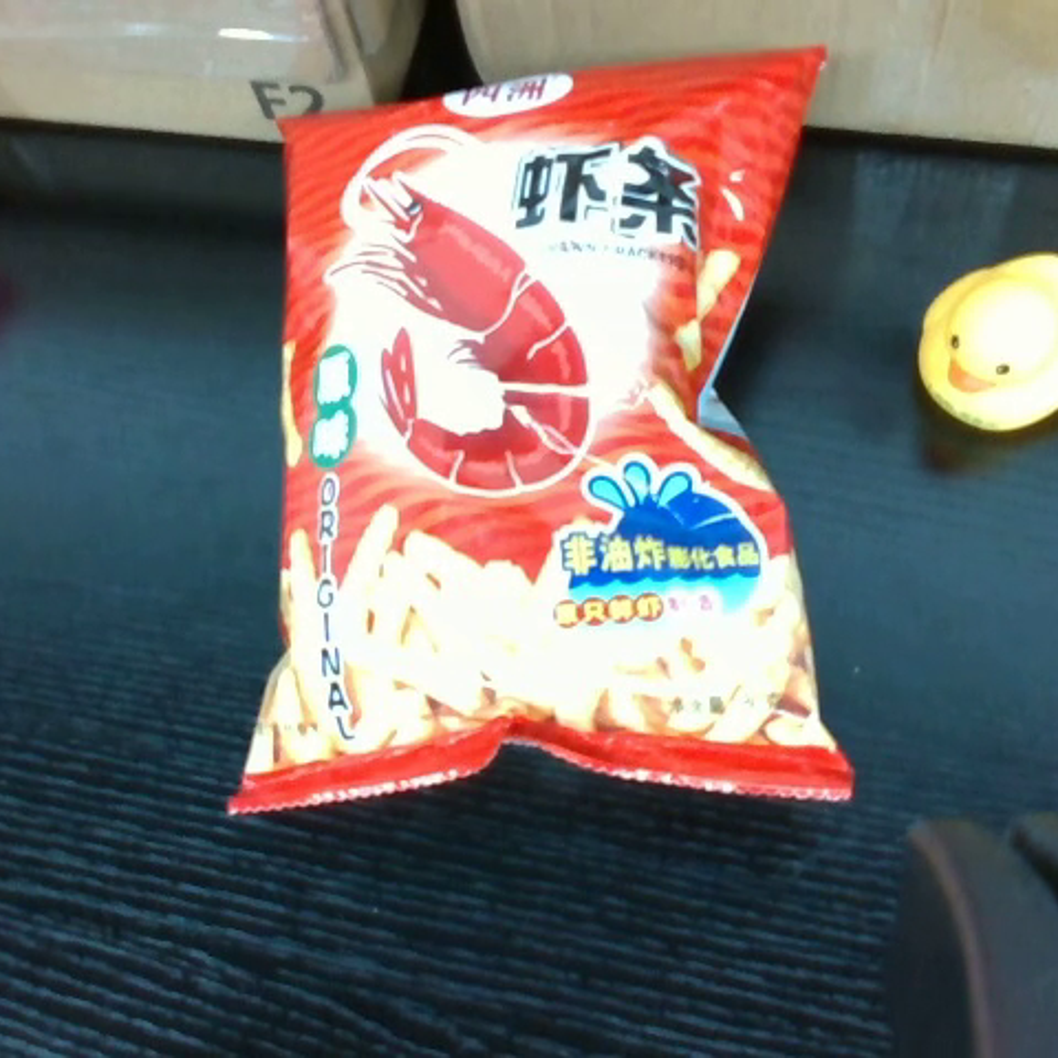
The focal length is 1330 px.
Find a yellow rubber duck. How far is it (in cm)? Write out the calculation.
Pixel: (1008, 351)
Edges: (986, 270), (1034, 422)
Size in the image = √((1034 - 986)² + (422 - 270)²) = 159 px
Actual size ≈ 4.5 cm
Distance from the camera = focal length × actual size / size in the image = 1330 × 4.5 / 159 = 37.6 cm
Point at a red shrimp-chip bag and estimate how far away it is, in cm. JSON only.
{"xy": [527, 556], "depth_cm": 33.2}
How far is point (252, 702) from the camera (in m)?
0.395
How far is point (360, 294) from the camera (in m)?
0.367
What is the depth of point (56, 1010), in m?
0.370
